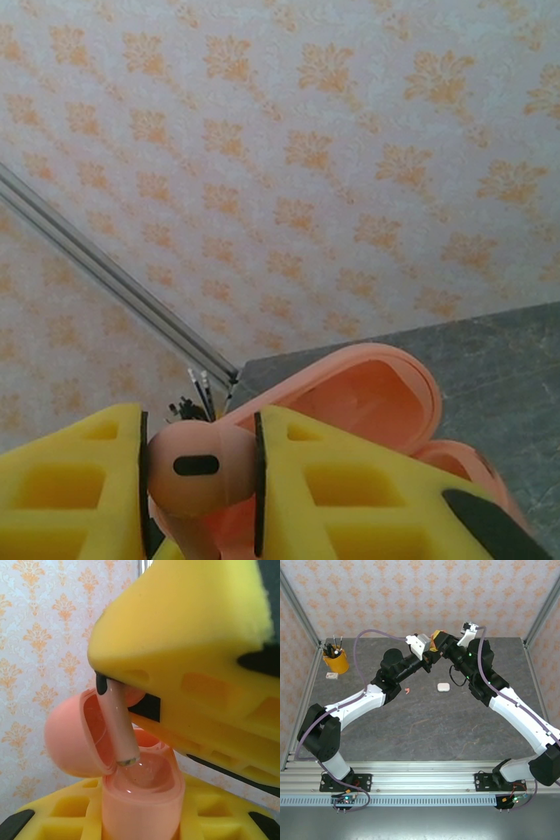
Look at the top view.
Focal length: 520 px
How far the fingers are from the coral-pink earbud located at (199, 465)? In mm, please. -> 11 millimeters
